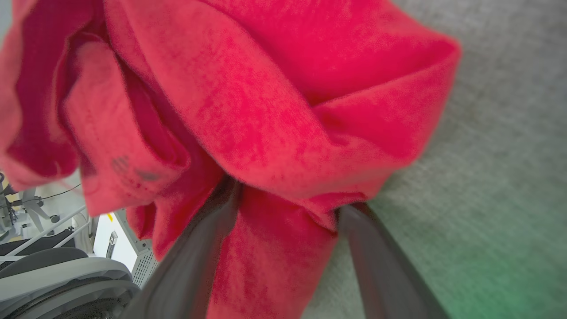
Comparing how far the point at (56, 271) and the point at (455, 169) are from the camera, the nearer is the point at (455, 169).
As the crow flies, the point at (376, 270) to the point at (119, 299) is 317 mm.
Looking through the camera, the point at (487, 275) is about 55 mm away.
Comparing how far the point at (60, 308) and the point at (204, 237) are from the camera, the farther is the point at (60, 308).
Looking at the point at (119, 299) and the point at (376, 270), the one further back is the point at (119, 299).
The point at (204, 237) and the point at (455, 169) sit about 77 mm from each other.
